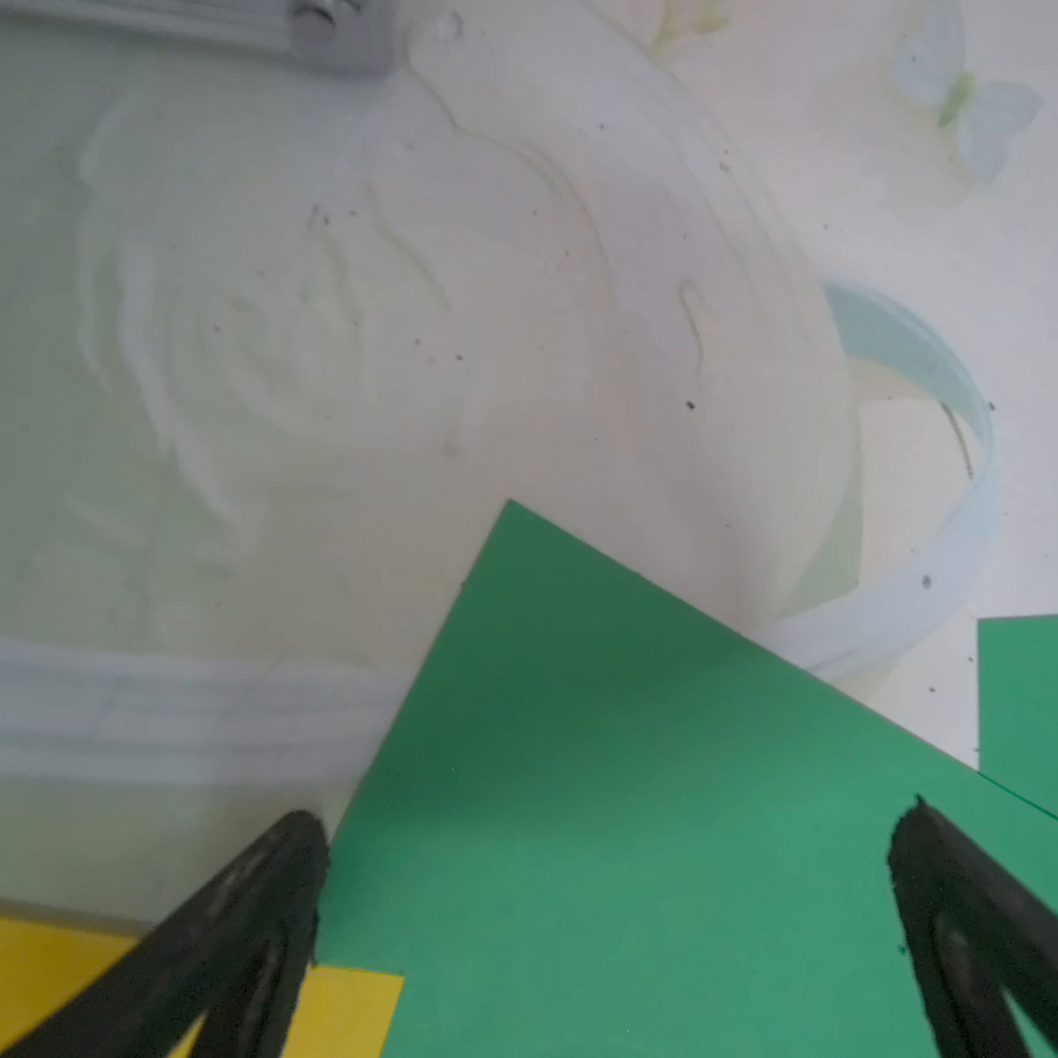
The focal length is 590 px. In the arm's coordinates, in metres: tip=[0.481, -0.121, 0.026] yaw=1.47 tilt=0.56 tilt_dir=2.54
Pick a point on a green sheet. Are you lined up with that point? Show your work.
Green sheet: at (609, 868)
Where the gripper would land: (593, 802)
Offset right in the picture ≈ 0.003 m
Offset up in the picture ≈ -0.012 m
Picture right, in the arm's axes = (cos(yaw), sin(yaw)) = (cos(1.47), sin(1.47)) = (0.101, 0.995)
Picture up, in the arm's axes = (-sin(yaw), cos(yaw)) = (-0.995, 0.101)
Move = offset right × picture right + offset up × picture up = 0.003 × (0.101, 0.995) + (-0.012) × (-0.995, 0.101) = (0.012, 0.002) m
Goal = tip + move = (0.481, -0.121) + (0.012, 0.002) = (0.493, -0.119) m
Distance to move = √(0.012² + 0.002²) = 0.012 m
Lined up (within 0.02 m)? 0.012 < 0.02, so yes
